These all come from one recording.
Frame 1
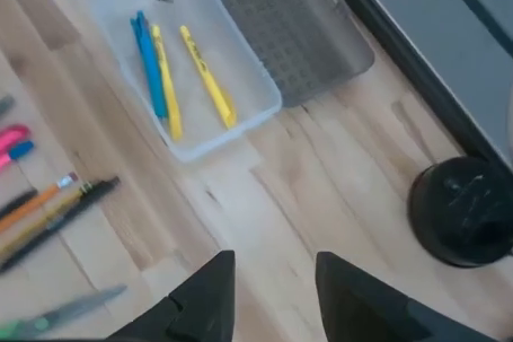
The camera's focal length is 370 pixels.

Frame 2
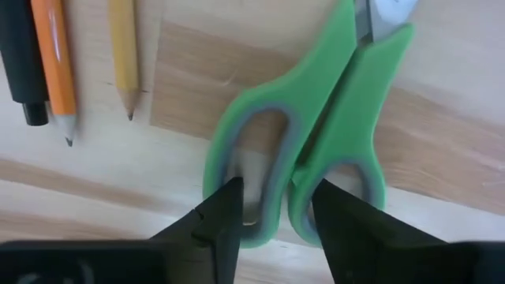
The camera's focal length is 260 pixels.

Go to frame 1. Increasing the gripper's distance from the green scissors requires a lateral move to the right.
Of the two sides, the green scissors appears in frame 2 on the right.
